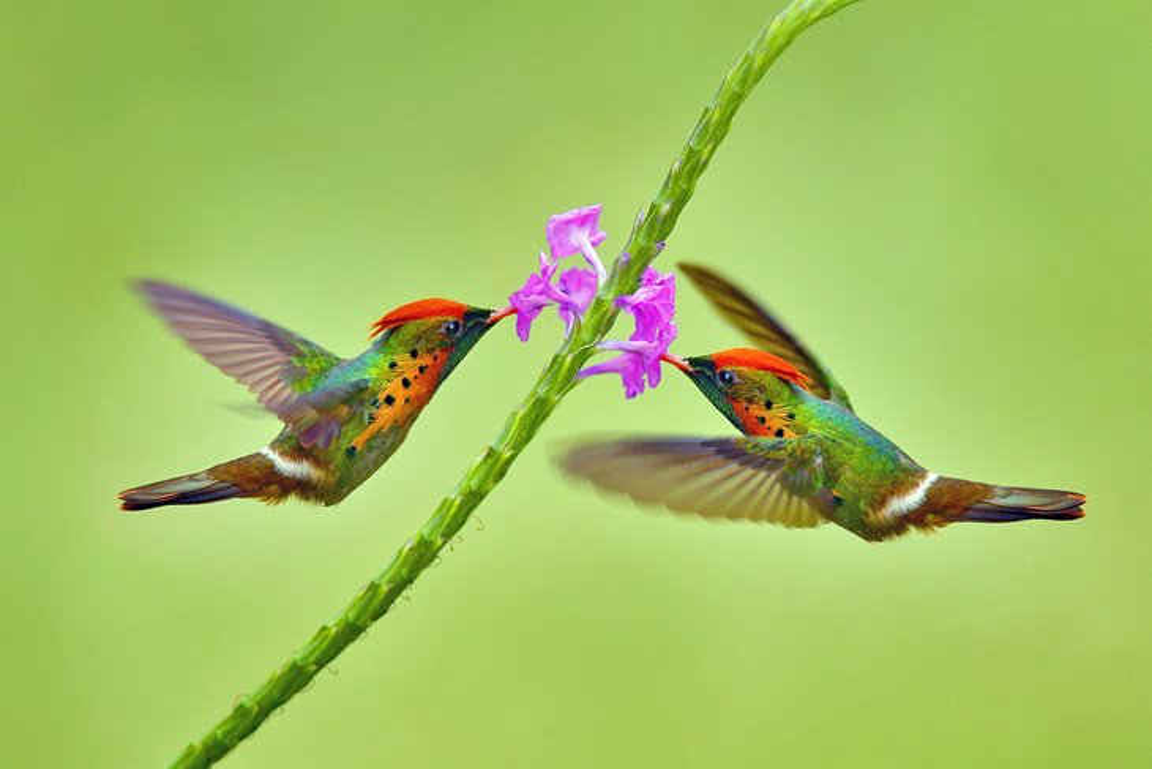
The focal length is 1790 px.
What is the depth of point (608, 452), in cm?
23.5
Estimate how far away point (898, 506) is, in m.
0.282
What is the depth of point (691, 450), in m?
0.248
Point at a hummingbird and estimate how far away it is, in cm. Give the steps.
Location: (792, 446)
Endpoints: (575, 446), (1077, 517)
Size in the image = sqrt((1077 - 575)^2 + (517 - 446)^2) = 507 px
True size ≈ 7.6 cm
Distance = focal length * true size / size in the image = 1790 * 7.6 / 507 = 26.8 cm
